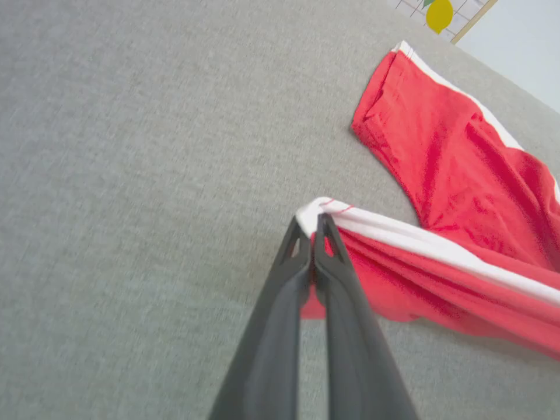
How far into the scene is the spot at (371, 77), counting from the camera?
About 25.5 centimetres
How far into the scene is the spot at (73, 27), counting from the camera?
About 18.4 centimetres
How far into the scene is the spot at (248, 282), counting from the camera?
About 17.0 centimetres
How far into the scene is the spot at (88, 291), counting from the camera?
About 14.6 centimetres
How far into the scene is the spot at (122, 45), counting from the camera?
About 18.9 centimetres
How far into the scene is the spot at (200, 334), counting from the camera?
About 15.3 centimetres
